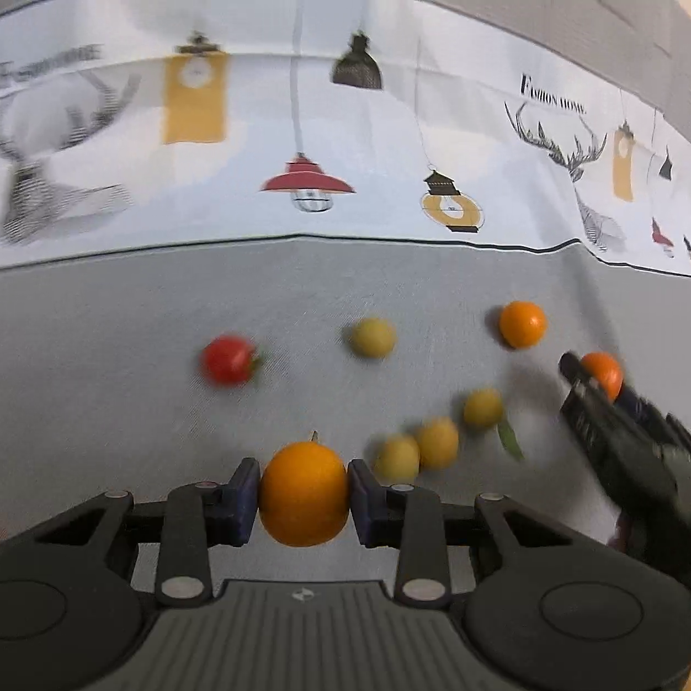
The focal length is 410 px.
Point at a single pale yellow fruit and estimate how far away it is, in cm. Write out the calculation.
Location: (372, 338)
Edge pixels: (351, 330), (394, 344)
Size in pixels = sqrt((394 - 351)^2 + (344 - 330)^2) = 45 px
Real size: about 2.9 cm
Distance from the camera = focal length * real size / size in pixels = 410 * 2.9 / 45 = 26.4 cm
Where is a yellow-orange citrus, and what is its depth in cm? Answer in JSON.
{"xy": [304, 492], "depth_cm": 12.5}
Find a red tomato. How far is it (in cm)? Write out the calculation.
Location: (229, 360)
Edge pixels: (198, 360), (260, 360)
Size in pixels = 260 - 198 = 62 px
Real size: about 3.7 cm
Distance from the camera = focal length * real size / size in pixels = 410 * 3.7 / 62 = 24.5 cm
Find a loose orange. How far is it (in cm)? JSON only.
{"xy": [522, 324], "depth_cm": 28.3}
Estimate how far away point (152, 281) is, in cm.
26.8
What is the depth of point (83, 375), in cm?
23.0
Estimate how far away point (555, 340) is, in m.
0.308
